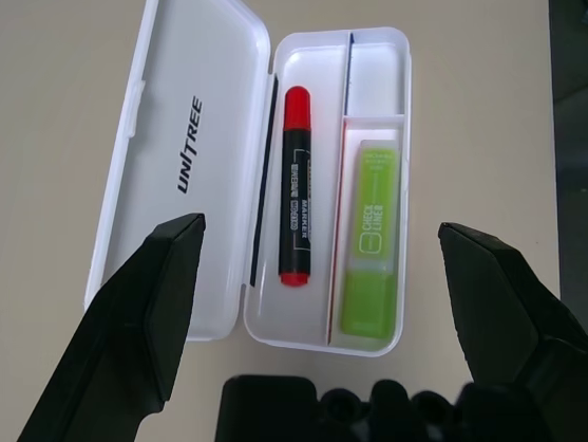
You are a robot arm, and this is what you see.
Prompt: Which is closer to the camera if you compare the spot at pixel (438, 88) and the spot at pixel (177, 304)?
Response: spot at pixel (177, 304)

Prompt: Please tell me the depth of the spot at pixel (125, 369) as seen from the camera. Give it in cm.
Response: 7.9

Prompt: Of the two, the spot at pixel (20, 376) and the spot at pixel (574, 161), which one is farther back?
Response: spot at pixel (574, 161)

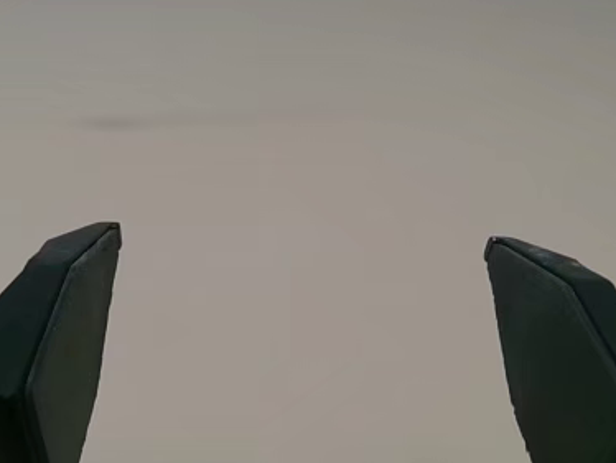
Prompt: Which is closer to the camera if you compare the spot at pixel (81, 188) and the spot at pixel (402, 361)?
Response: spot at pixel (402, 361)

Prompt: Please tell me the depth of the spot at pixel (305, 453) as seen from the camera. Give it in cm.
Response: 21.1

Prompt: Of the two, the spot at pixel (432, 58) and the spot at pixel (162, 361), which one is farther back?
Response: spot at pixel (432, 58)

